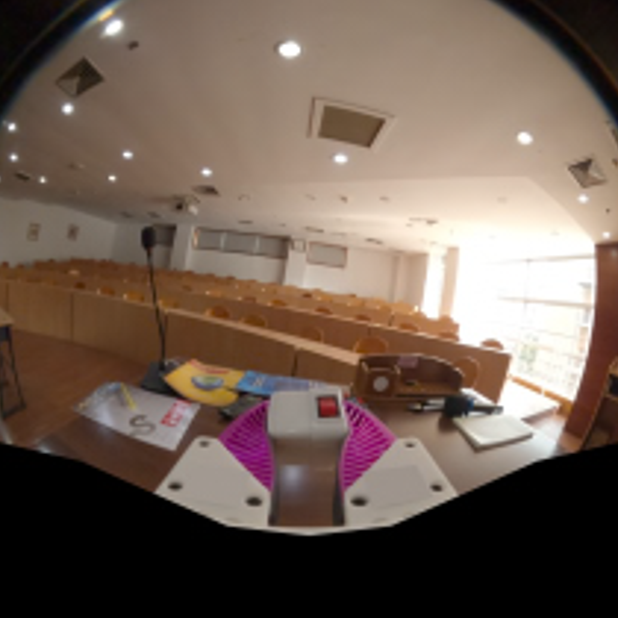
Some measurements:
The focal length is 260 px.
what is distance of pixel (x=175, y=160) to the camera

The depth is 2254 millimetres.

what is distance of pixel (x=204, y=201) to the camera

The depth is 4130 millimetres.

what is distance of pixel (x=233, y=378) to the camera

The depth is 799 millimetres.

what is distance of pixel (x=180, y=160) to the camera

The depth is 2270 millimetres.

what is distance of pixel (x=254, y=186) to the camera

The depth is 3233 millimetres.

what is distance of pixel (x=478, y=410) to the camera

The depth is 677 millimetres.

